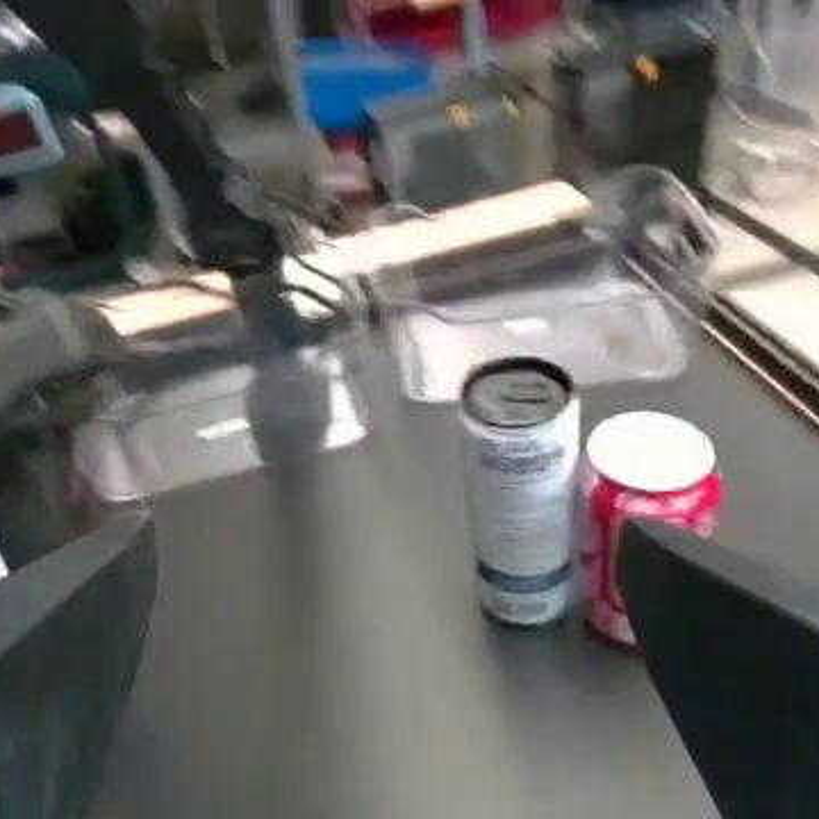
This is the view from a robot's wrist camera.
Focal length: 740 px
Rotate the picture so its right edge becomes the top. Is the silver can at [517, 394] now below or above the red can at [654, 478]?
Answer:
below
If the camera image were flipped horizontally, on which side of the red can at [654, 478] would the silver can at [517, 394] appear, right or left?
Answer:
right
